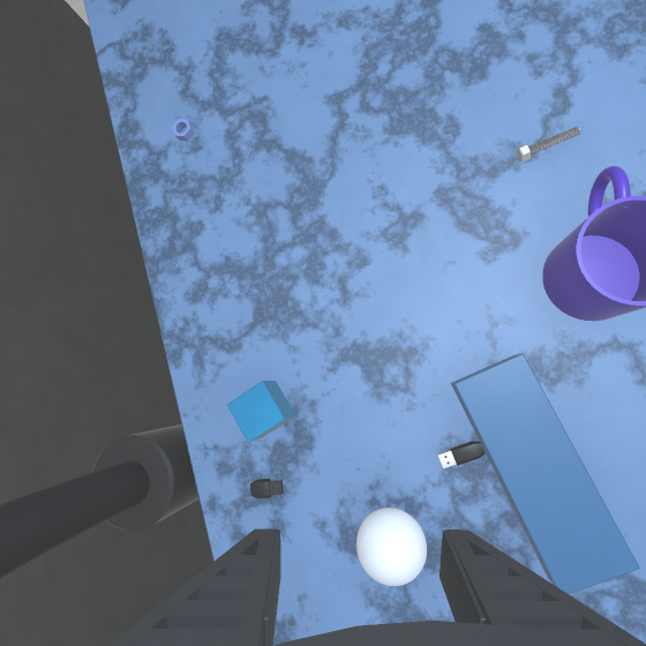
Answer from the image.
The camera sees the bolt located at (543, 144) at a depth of 38.3 cm.
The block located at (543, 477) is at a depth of 32.8 cm.
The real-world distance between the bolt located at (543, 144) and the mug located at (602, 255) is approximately 11.1 cm.
